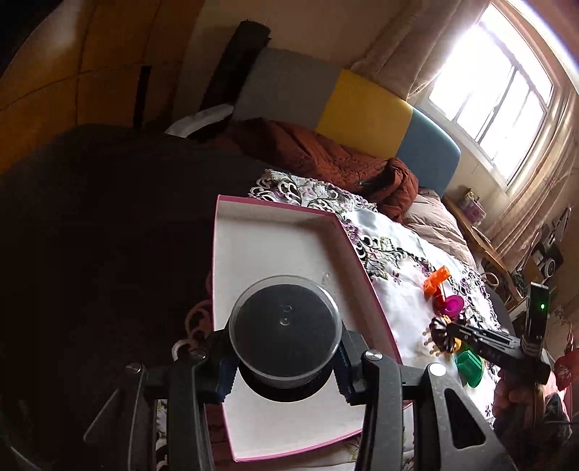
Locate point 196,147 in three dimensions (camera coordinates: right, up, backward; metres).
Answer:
(-0.200, 0.240, -0.436)

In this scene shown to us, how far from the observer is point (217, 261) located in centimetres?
25.2

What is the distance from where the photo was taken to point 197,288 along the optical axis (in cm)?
22.4

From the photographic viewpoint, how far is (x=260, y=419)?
0.15m

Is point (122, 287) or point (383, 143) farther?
point (383, 143)

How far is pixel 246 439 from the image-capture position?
0.14 m

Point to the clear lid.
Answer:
[285,328]

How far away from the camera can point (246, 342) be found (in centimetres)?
8.0

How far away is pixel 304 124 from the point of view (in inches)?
33.36

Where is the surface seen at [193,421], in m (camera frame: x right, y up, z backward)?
(-0.025, -0.046, -0.045)

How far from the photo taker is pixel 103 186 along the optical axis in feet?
0.88

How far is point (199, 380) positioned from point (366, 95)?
3.569 feet

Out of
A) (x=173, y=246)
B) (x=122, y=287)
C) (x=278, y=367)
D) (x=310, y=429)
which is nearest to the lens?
(x=278, y=367)

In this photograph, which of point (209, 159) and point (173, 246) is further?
point (209, 159)

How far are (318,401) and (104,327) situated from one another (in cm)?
22.0

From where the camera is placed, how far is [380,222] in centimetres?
47.3

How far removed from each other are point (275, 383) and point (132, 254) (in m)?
0.23

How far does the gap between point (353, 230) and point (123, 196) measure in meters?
0.41

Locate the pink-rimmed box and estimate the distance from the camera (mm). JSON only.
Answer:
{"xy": [356, 261], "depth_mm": 296}
